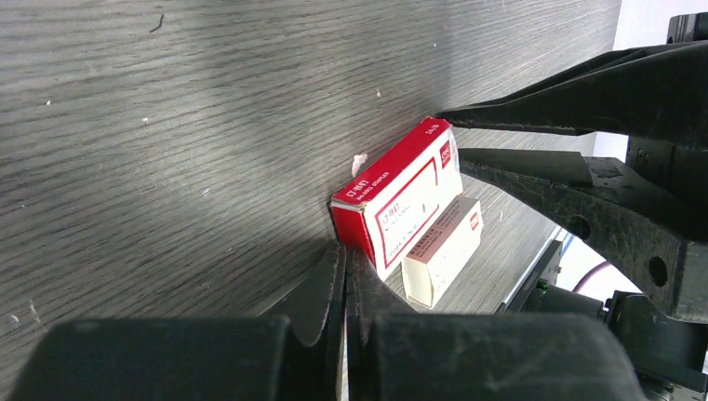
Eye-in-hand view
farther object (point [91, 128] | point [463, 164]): point [463, 164]
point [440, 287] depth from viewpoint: 19.3 cm
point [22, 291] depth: 7.7 cm
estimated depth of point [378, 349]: 3.3 cm
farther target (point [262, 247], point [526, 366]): point [262, 247]
